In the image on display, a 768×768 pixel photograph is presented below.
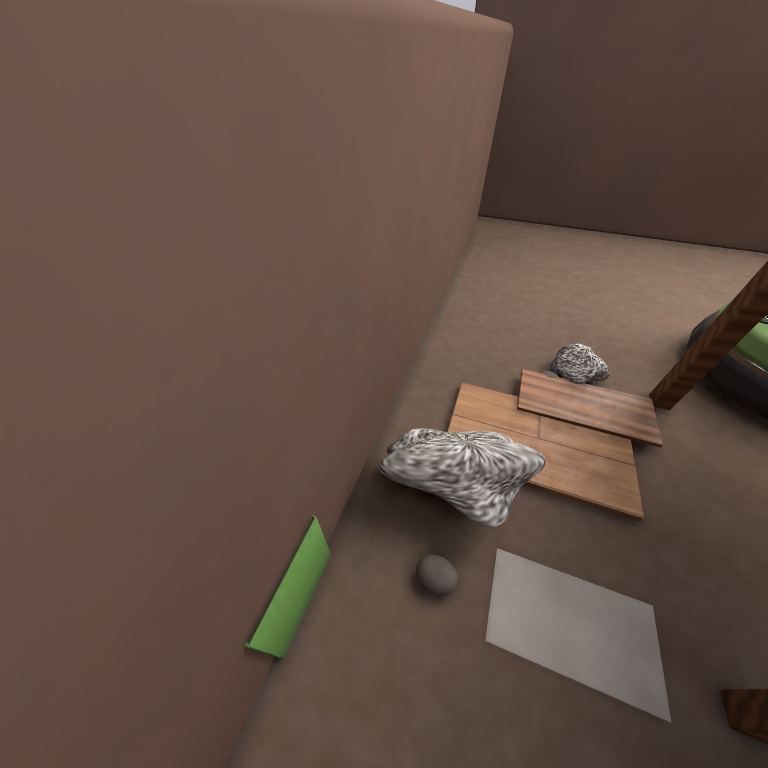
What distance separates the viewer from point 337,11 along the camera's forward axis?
0.340 meters

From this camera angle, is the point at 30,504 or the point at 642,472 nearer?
the point at 30,504

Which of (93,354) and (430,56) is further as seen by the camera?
(430,56)

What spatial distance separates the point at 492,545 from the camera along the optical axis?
0.839m

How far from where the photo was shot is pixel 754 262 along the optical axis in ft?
6.236

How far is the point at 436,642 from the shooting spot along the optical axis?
2.311 feet

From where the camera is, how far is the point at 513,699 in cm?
64.3

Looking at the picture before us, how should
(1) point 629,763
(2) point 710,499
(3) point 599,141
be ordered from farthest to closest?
(3) point 599,141 → (2) point 710,499 → (1) point 629,763

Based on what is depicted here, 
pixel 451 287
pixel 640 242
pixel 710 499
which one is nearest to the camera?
pixel 710 499

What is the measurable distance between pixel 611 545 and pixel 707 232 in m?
2.256

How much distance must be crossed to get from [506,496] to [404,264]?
24.09 inches

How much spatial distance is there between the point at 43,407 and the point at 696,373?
56.65 inches

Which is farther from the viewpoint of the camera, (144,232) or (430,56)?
(430,56)

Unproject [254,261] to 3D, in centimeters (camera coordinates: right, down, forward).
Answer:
(-12.6, -11.9, 31.7)

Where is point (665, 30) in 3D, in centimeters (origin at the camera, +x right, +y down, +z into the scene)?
(133.9, -168.1, 155.2)

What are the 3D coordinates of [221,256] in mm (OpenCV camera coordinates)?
(-139, -109, 279)

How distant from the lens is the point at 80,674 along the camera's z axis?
0.834ft

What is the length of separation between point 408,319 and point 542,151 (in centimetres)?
182.6

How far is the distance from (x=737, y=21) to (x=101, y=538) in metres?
2.790

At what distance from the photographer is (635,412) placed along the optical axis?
3.549ft

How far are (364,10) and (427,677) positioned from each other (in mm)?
1083

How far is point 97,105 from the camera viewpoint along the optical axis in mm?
176

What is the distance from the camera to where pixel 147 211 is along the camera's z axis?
213 mm
